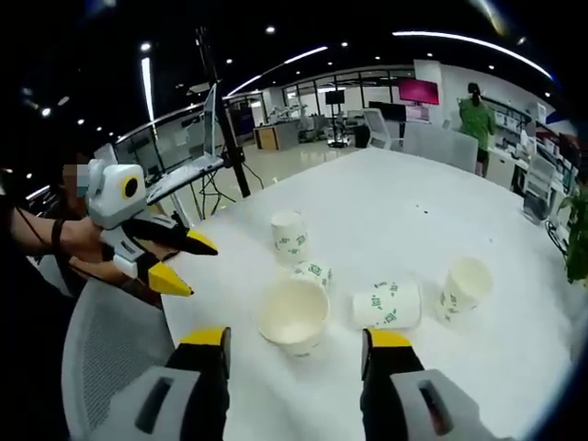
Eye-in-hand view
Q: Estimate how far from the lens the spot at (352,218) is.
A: approx. 443 millimeters
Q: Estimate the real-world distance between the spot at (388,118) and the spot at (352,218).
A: approx. 3944 millimeters
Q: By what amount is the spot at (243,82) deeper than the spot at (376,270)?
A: approx. 3893 millimeters
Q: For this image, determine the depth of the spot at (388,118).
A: approx. 3082 millimeters
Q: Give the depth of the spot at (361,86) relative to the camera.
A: approx. 3835 millimeters
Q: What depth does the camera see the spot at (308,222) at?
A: approx. 456 millimeters
